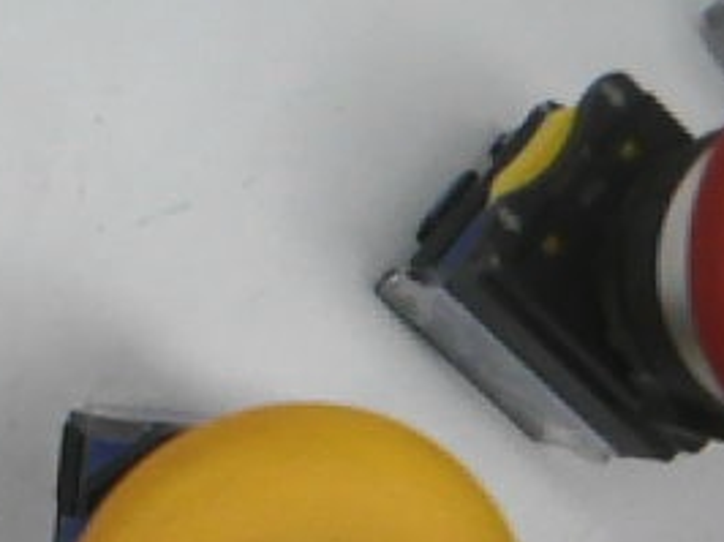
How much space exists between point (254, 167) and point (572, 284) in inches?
1.96

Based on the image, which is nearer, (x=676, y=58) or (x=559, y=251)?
(x=559, y=251)

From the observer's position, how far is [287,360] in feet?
0.583

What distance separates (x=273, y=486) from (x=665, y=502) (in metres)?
0.102

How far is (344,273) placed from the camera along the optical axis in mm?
181

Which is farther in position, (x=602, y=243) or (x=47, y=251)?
(x=47, y=251)

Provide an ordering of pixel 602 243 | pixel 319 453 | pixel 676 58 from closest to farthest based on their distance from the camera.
pixel 319 453, pixel 602 243, pixel 676 58

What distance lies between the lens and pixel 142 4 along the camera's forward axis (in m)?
0.173

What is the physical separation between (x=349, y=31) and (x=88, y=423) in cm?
6.5

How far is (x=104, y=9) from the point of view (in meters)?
0.172

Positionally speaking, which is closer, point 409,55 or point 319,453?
point 319,453

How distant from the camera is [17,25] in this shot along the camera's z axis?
16.8cm

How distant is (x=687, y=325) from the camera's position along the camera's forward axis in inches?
4.71

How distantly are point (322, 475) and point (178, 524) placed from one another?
0.013 metres

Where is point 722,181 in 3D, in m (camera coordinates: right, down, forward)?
(0.030, -0.007, 0.115)

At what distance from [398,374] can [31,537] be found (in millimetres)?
54

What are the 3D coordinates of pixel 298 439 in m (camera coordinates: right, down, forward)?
(-0.005, 0.014, 0.112)

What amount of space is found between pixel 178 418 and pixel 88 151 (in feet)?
0.119

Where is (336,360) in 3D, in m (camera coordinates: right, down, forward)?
(-0.003, 0.012, 0.180)

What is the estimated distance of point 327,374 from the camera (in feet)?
0.589

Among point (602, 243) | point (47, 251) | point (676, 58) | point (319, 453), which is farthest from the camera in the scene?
point (676, 58)

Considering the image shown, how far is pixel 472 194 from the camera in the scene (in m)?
0.169

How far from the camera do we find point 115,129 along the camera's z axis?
0.563ft
